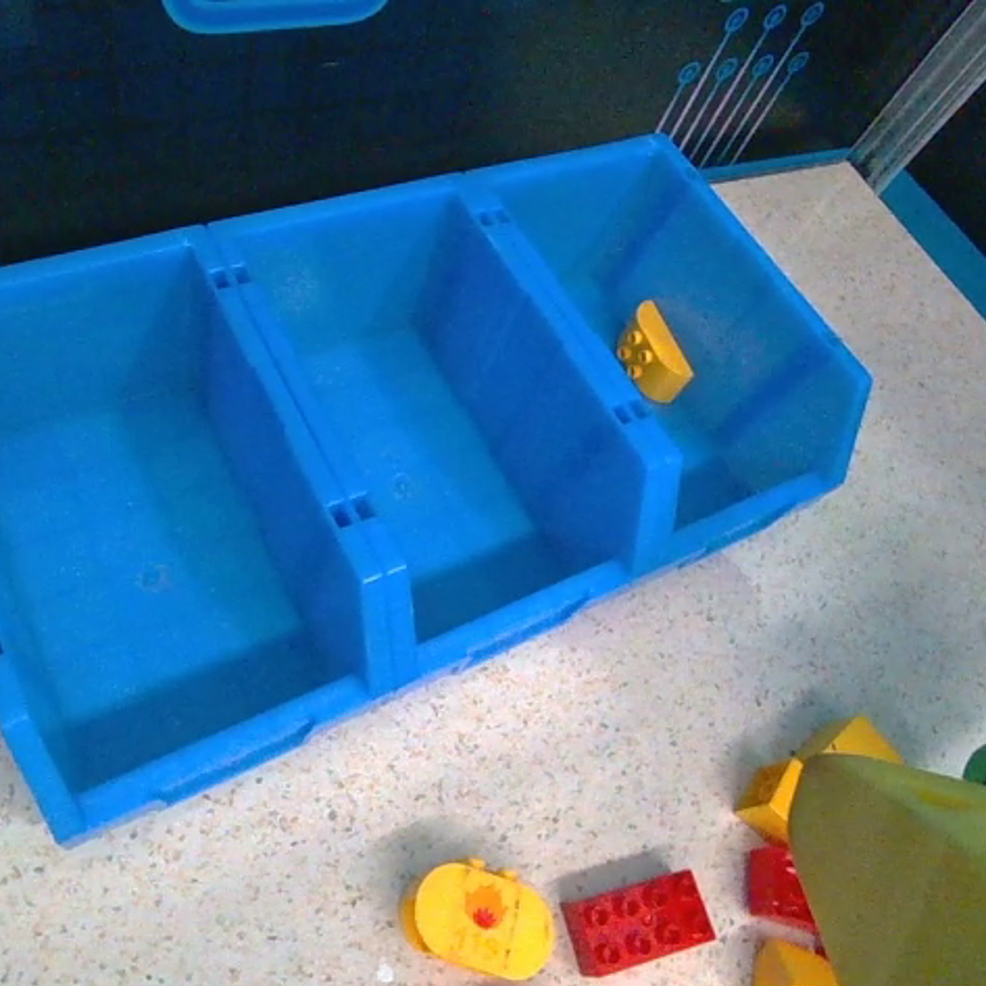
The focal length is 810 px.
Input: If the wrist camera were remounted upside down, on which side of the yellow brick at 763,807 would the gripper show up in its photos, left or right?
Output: right
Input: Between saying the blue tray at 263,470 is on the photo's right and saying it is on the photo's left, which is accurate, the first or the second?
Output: the second
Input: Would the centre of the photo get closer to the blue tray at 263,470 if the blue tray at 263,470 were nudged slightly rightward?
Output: yes
